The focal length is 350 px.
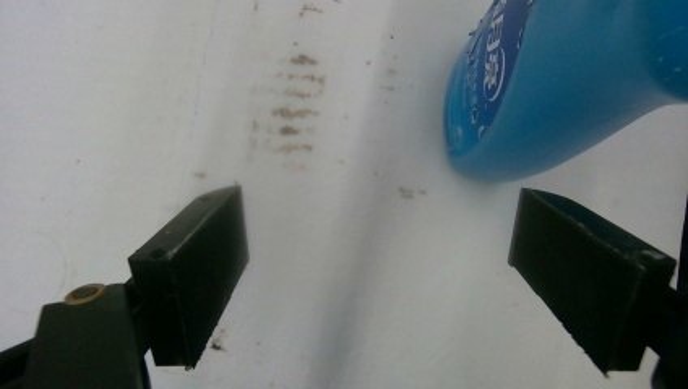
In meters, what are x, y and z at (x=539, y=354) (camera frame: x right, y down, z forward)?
(0.113, 0.092, 0.202)

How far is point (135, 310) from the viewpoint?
2.61 inches

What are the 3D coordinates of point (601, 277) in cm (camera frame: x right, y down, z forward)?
(5.2, 1.7, 7.1)

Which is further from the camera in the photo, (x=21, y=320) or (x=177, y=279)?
(x=21, y=320)

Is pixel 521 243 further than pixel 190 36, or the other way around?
pixel 190 36

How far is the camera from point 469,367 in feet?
0.665

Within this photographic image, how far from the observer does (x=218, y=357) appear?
208mm

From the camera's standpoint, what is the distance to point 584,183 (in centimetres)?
20.8

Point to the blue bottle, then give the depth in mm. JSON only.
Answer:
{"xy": [560, 81], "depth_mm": 98}

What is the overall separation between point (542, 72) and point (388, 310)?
0.492 feet

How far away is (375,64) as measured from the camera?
0.217m

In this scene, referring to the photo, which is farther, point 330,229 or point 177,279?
point 330,229

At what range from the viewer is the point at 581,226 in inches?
3.01

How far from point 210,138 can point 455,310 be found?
180mm

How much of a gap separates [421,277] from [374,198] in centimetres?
5.4

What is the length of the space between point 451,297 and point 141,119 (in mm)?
218

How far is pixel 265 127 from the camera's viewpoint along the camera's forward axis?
21.6 cm

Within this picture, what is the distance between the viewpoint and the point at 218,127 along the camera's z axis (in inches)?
8.55
